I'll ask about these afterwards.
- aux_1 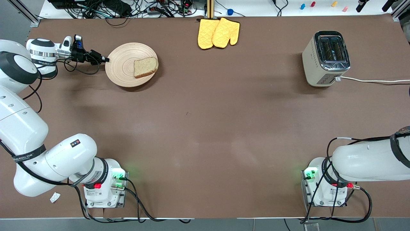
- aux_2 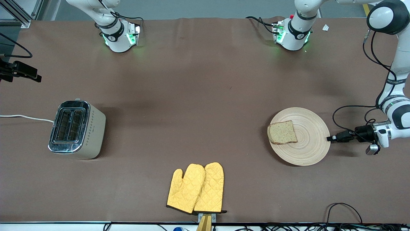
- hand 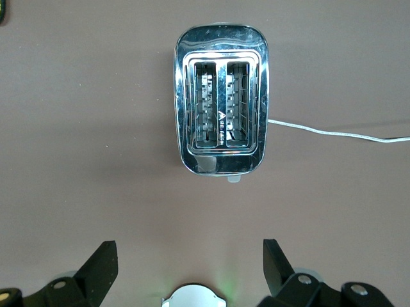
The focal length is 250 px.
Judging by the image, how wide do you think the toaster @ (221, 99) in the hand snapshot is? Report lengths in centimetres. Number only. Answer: 15.2
